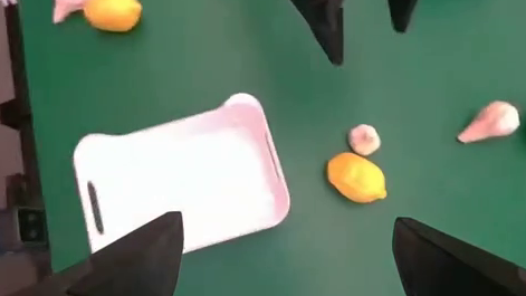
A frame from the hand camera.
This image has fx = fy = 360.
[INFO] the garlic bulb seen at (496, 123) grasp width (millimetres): 34
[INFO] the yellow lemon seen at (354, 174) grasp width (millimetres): 47
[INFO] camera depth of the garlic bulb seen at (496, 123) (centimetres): 41.2
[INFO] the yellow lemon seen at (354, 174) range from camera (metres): 0.392
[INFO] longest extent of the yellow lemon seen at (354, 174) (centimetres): 7.0
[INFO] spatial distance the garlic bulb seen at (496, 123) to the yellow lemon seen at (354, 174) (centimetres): 17.9
